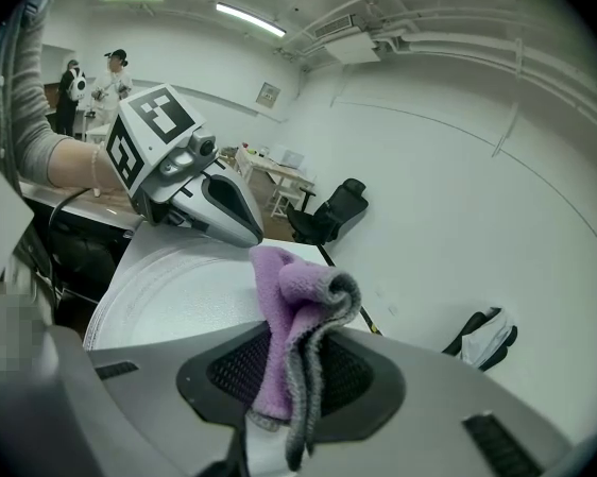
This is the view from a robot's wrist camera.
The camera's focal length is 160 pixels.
pixel (443, 194) vs pixel (290, 151) closest:
pixel (443, 194)
lens-to-pixel (289, 239) distance (m):
2.32
depth to pixel (304, 103) (m):
3.14
pixel (184, 120) depth estimate (m):
0.12
